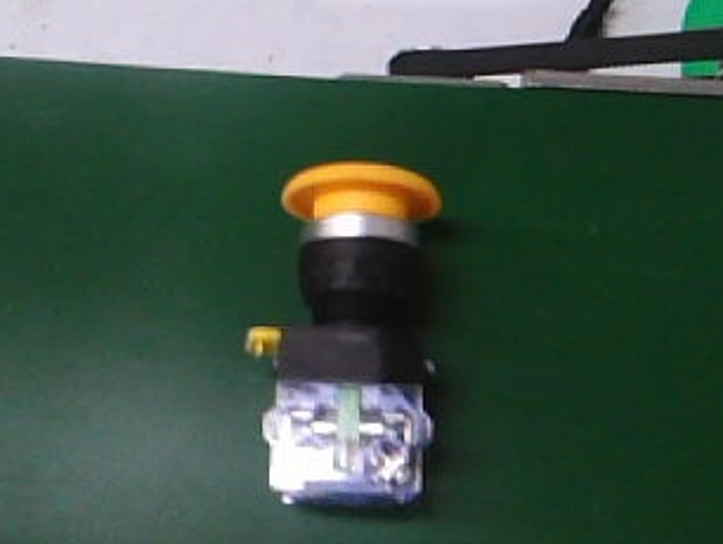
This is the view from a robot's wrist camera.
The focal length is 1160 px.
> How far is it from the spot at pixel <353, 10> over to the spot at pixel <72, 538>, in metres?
approx. 0.206 m
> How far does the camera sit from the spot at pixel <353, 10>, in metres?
approx. 0.399 m
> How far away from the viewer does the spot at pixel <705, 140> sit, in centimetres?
approx. 30.2 cm
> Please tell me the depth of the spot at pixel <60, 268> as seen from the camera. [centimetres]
approx. 29.6 cm
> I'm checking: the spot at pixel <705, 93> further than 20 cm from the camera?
yes
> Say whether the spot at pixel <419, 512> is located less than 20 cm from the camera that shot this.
no
